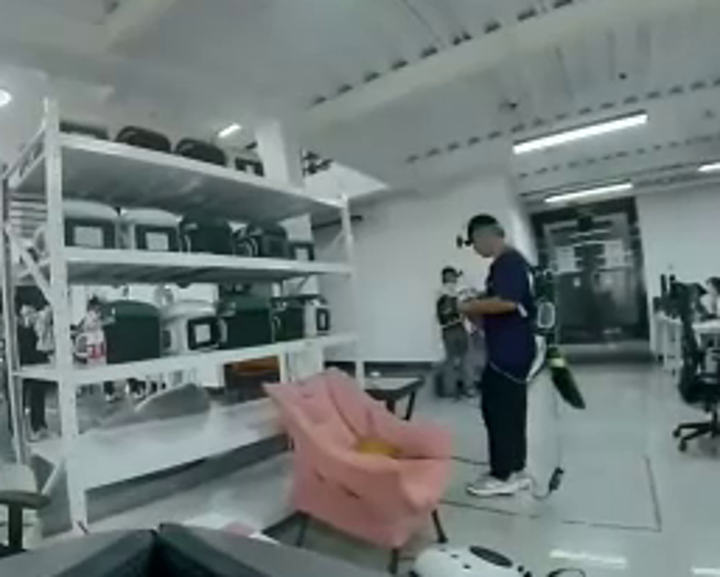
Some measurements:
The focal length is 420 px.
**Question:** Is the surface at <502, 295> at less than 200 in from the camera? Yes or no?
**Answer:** yes

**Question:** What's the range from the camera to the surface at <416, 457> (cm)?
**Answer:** Close to 200.0 cm.

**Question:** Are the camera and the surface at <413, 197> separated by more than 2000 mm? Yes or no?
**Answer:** yes

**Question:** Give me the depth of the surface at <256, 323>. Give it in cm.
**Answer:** It's 204.7 cm away.

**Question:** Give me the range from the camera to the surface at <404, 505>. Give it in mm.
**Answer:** Close to 1578 mm.

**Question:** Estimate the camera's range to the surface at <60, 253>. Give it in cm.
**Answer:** Its depth is about 112.3 cm.

